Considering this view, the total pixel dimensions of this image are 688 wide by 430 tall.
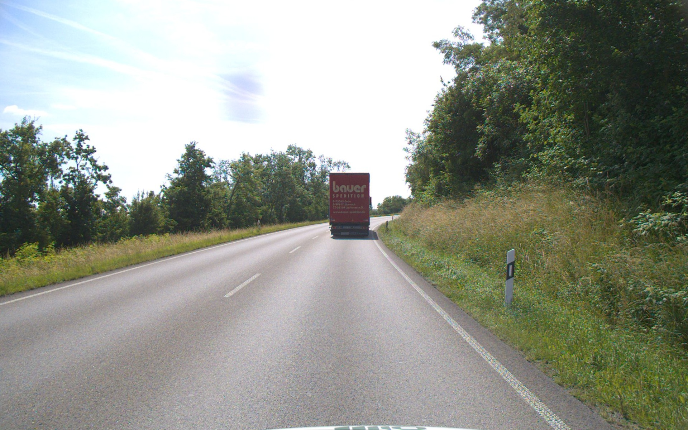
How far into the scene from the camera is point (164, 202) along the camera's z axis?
70.9m

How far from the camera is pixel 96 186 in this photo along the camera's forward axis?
158ft

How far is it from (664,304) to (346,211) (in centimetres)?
2887

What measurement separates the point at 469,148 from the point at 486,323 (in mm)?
23853

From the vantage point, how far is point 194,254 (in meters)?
22.2

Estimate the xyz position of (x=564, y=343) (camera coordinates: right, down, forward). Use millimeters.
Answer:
(2484, 1455, 6701)

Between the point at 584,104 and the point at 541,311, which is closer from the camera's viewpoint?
the point at 541,311

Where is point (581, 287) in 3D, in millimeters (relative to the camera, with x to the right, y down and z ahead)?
(4139, 1302, 10356)

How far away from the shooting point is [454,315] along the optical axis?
8835mm

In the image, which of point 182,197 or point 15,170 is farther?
point 182,197

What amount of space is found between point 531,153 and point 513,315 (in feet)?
55.6

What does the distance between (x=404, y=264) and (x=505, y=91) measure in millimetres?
12212

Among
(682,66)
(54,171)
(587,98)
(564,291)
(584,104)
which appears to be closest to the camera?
(564,291)

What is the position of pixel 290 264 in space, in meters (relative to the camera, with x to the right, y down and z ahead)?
(-1.79, 1.52, 17.36)

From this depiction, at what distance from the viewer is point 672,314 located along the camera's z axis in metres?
7.22

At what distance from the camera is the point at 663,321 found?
7.16 m

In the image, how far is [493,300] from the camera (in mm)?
9824

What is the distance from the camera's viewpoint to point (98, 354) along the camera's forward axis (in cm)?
634

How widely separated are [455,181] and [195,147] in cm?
4729

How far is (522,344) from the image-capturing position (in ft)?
22.5

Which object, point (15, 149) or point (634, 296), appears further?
point (15, 149)

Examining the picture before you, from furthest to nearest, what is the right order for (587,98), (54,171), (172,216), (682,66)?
(172,216)
(54,171)
(587,98)
(682,66)

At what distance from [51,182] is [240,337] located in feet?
143
